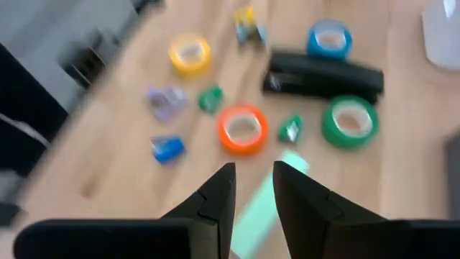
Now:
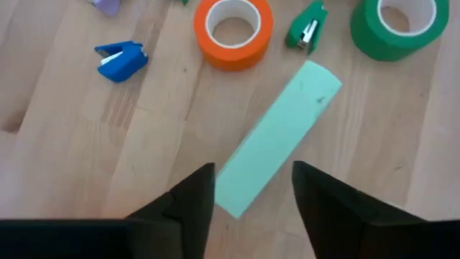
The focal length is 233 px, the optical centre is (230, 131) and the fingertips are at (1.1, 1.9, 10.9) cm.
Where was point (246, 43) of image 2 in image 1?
[251, 140]
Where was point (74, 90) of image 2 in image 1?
[133, 169]
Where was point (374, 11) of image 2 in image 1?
[332, 121]
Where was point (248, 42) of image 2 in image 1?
[252, 139]
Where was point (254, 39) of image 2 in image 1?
[256, 138]
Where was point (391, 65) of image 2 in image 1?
[351, 152]
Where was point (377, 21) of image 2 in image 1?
[335, 126]
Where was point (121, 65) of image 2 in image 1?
[169, 153]
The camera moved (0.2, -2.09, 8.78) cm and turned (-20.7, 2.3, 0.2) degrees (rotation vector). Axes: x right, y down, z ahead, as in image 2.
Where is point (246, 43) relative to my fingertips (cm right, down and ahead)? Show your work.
Match in image 1: (251, 140)
Lens distortion: small, but the shift is too small to rely on once the turn is undone
Estimated depth: about 17.6 cm
Right of the camera = (x - centre x) * depth / focal length = (246 - 230) * 17.6 / 233 = 1.2 cm
Down from the camera = (y - centre y) * depth / focal length = (43 - 131) * 17.6 / 233 = -6.6 cm
From the fingertips = (right, down, depth) - fingertips = (1.2, -6.6, 17.6) - (1.1, 1.9, 10.9) = (0.1, -8.5, 6.7) cm
If I closed now, would that point be between the fingertips? no
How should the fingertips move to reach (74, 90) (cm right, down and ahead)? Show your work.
Match in image 1: (133, 169)
Lens distortion: small
Without the rotation = (133, 169) rotated by (20.7, -2.3, -0.2) degrees = (121, 84)
Disparity in x = 121 - 74 = 47 px
Pixels from centre = 121 - 230 = -109 px
Depth = (focal length * move right - pixels from centre * move ahead) / disparity = (233 * 0.2 - (-109) * 8.78) / 47 = (46.6 - (-957.02)) / 47 = 1003.62 / 47 = 21.4 cm
Right of the camera = (x - centre x) * depth / focal length = (74 - 230) * 21.4 / 233 = -14.3 cm
Down from the camera = (y - centre y) * depth / focal length = (90 - 131) * 21.4 / 233 = -3.8 cm
From the fingertips = (right, down, depth) - fingertips = (-14.3, -3.8, 21.4) - (1.1, 1.9, 10.9) = (-15.4, -5.7, 10.5) cm
If I closed now, would that point be between the fingertips? no
